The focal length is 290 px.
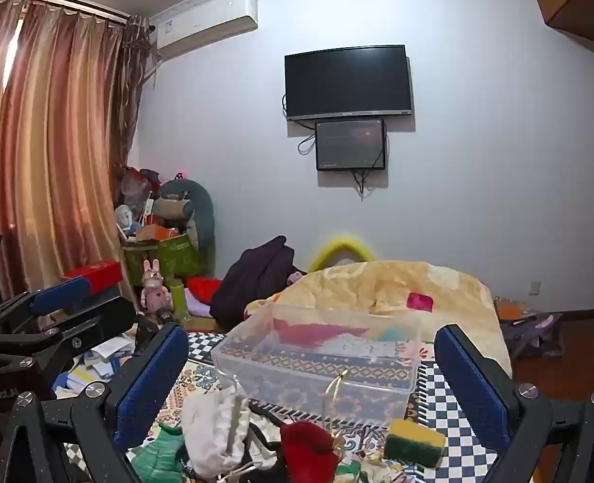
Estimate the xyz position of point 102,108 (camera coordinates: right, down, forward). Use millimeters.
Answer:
(-1443, -980, 1664)

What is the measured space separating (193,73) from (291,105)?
904mm

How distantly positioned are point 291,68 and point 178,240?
127.5 cm

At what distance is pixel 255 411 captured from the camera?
29.7cm

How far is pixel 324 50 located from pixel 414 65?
0.536 metres

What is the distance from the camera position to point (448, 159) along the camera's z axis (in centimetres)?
148.4

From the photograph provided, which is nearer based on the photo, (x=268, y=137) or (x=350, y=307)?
(x=350, y=307)

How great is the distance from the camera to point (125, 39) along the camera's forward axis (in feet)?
5.519

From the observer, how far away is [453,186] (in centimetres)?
150.6

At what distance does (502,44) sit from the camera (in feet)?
3.882

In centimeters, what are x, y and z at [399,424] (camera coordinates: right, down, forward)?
(10.8, 19.6, 25.8)

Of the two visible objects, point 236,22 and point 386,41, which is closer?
point 386,41

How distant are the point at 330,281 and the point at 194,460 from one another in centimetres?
83.5

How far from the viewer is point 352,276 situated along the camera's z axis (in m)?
0.994

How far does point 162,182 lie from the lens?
2.114m

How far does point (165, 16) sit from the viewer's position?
5.837 ft

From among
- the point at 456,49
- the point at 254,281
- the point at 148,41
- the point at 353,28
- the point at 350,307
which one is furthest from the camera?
the point at 148,41
